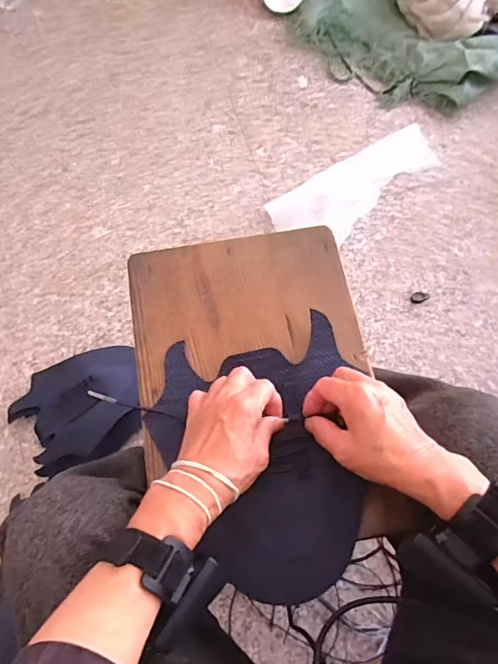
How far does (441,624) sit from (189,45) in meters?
1.394

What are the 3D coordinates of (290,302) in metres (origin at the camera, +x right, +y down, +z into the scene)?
(0.045, -0.029, 0.487)

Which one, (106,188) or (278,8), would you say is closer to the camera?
(106,188)

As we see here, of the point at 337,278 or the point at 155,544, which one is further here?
the point at 337,278

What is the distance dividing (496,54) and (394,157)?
1.125 ft

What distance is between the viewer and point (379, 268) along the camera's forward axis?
0.968 metres

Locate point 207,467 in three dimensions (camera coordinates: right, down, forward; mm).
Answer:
(-31, 102, 337)

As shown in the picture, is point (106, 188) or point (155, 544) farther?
point (106, 188)

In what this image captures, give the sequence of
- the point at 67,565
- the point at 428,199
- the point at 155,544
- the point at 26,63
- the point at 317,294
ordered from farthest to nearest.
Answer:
the point at 26,63 → the point at 428,199 → the point at 317,294 → the point at 67,565 → the point at 155,544

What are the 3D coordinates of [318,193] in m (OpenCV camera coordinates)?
(0.154, -0.299, 1.045)

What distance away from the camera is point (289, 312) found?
48.2 cm

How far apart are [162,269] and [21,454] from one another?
529 mm

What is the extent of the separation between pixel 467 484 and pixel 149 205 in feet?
3.045

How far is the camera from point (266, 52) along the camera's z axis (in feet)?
4.156

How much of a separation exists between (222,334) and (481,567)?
304 millimetres

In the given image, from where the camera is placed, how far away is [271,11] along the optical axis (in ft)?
4.344

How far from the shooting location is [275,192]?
42.06 inches

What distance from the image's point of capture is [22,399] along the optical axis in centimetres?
84.7

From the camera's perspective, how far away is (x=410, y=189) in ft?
3.470

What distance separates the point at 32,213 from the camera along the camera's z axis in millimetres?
1059

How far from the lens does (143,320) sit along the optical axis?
481 mm

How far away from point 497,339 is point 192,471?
2.544ft

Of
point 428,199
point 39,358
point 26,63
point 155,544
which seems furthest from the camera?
point 26,63
